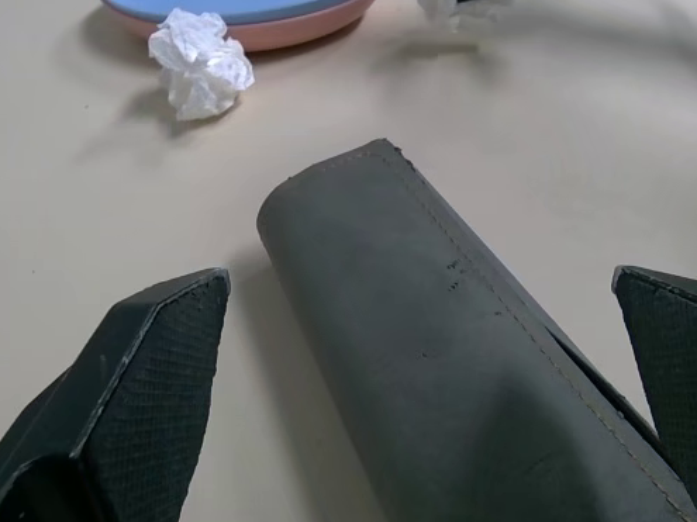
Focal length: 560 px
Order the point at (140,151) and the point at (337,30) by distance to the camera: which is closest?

the point at (140,151)

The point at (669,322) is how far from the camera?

about 8.4 cm

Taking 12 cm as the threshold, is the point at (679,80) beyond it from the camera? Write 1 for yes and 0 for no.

1

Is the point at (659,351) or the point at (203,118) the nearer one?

the point at (659,351)

